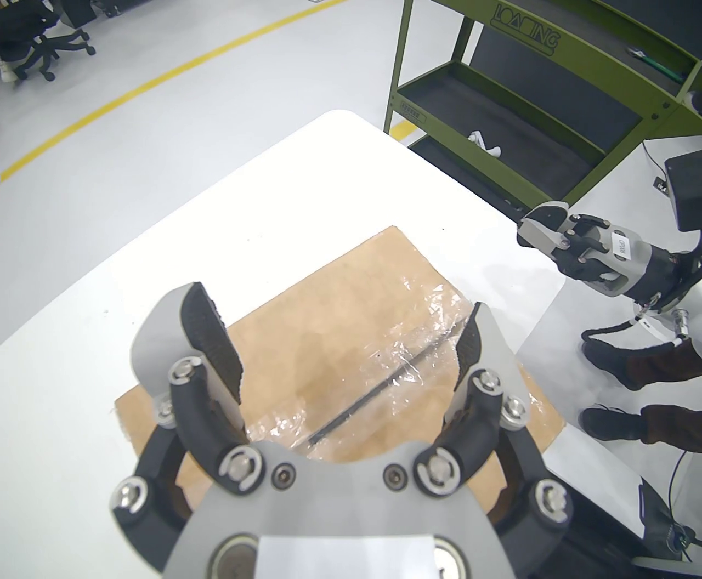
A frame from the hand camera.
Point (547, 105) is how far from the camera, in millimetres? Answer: 971 millimetres.
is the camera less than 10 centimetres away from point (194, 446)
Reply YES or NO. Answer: YES.
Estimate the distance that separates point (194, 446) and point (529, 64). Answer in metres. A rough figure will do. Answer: 1.49 metres.
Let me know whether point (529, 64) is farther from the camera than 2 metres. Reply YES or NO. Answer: NO.
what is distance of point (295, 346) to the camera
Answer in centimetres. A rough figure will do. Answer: 23 centimetres.
